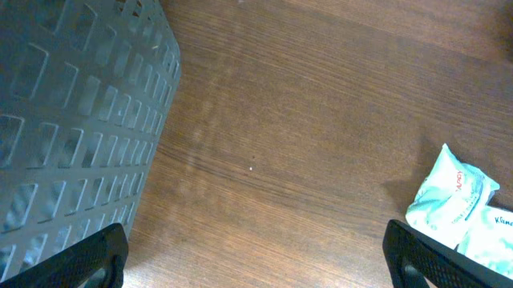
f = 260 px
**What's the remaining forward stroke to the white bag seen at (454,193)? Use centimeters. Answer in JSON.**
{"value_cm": 17.5}

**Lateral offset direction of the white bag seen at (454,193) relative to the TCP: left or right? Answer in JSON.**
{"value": "right"}

